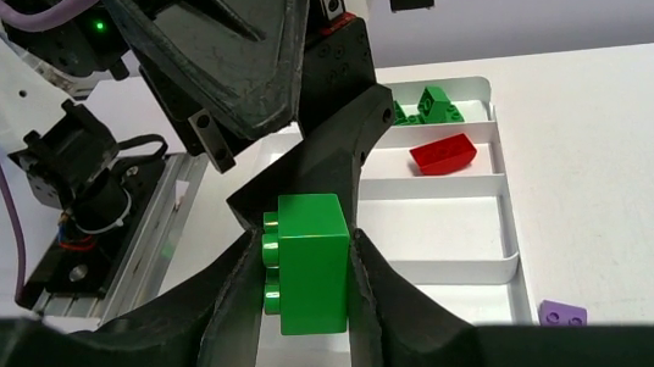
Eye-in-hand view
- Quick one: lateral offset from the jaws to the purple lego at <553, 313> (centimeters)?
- 18.3 centimeters to the right
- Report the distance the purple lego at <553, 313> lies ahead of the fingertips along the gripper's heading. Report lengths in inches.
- 3.0 inches
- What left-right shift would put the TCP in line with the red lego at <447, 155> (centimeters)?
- 13.1 centimeters to the right
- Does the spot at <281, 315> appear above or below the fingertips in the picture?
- below
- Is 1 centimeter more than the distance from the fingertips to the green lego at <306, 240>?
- no
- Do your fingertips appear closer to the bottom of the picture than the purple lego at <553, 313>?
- no
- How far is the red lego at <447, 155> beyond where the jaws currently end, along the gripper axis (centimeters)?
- 26.4 centimeters
